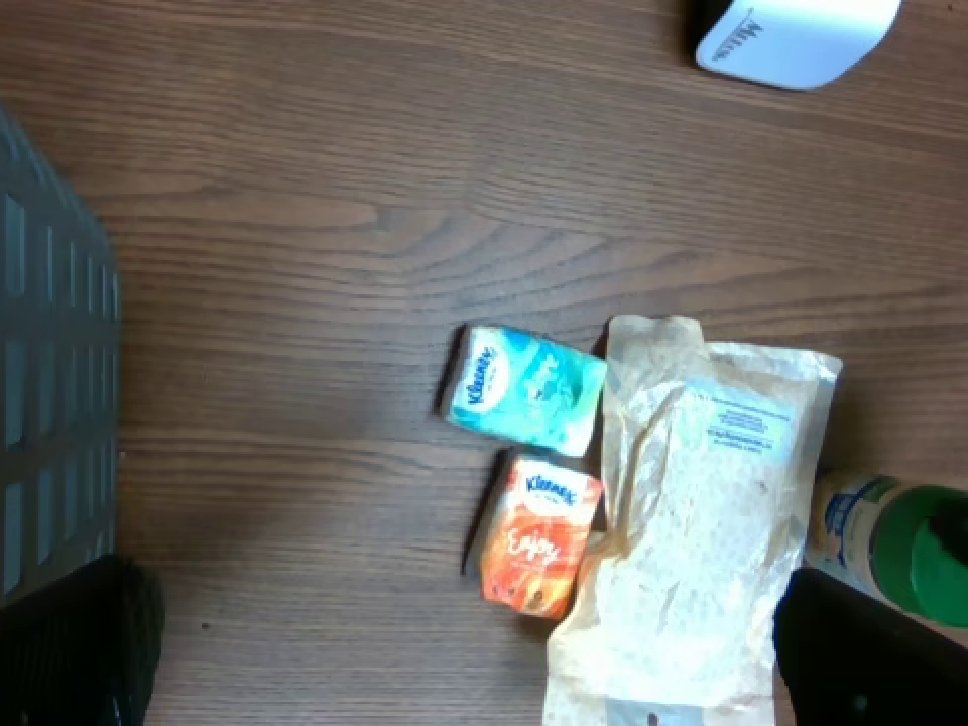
Straight-line distance, gripper fingertips to the orange pack at column 529, row 545 in millimetres? -> 246 mm
Give me the fingertip distance to the blue tissue pack at column 525, row 386. Answer in millimetres. -> 236 mm
Operator check: the green-lidded jar at column 874, row 547 left or right of TCP? -> right
Tell me the along-axis distance from the gripper's tips to the green-lidded jar at column 874, row 547. Answer in millimetres. -> 186 mm
